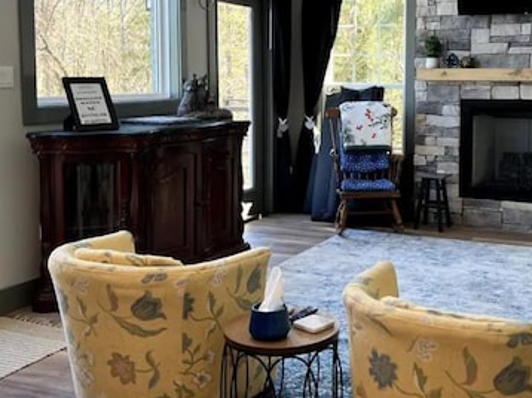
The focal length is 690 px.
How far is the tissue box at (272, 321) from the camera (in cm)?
219.7
